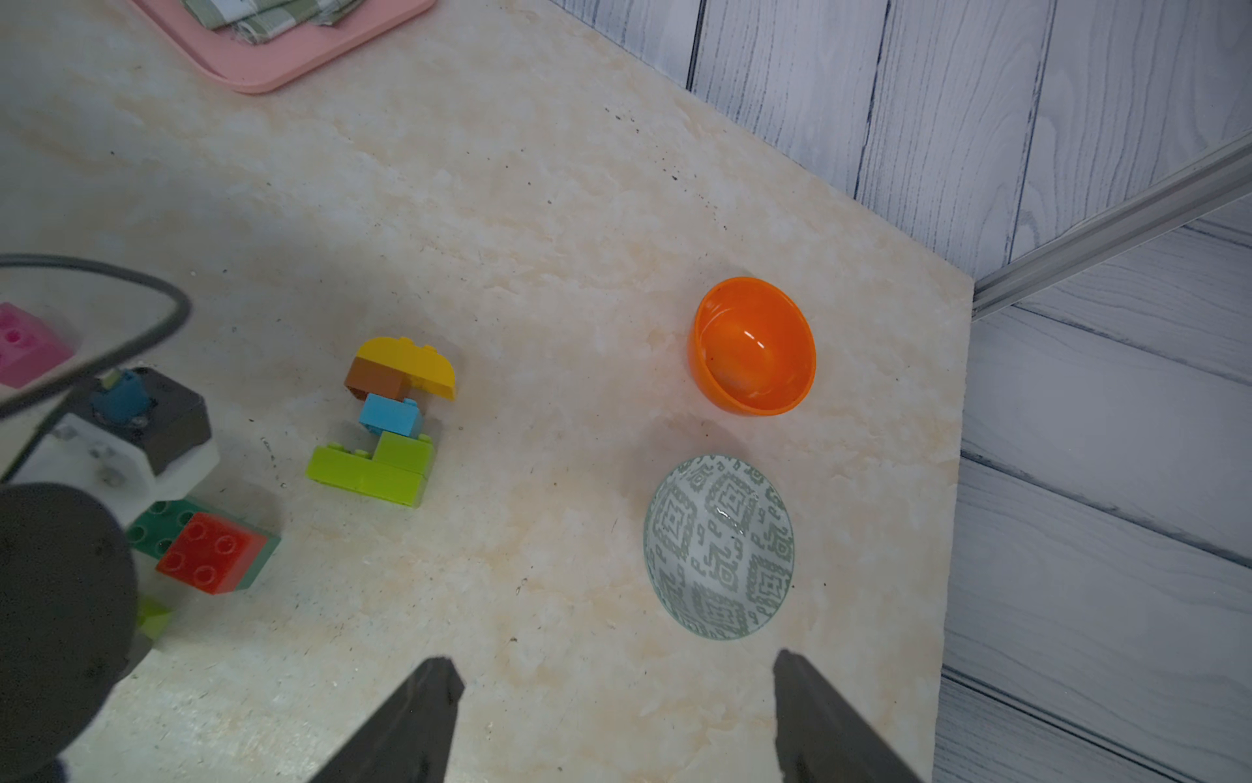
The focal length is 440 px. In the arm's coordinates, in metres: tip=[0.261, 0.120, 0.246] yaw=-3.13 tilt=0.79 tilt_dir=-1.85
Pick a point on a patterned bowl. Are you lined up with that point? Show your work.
Patterned bowl: pixel (718, 545)
Where the gripper would land if it went straight down: (527, 587)
Gap right in the image ≈ 0.143 m
Gap up in the image ≈ 0.027 m
Image right, in the arm's axes = (cos(yaw), sin(yaw)) = (cos(-3.13), sin(-3.13)) = (-1.000, -0.012)
Image up, in the arm's axes = (-sin(yaw), cos(yaw)) = (0.012, -1.000)
Move = gap right × image right + gap up × image up = 0.143 × (-1.000, -0.012) + 0.027 × (0.012, -1.000) = (-0.143, -0.029) m
Target = tip + move = (0.261, 0.120) + (-0.143, -0.029) = (0.118, 0.091) m
Length of the move = √((-0.143)² + (-0.029)²) = 0.146 m
Lined up (within 0.02 m)? 0.146 ≥ 0.02, so no
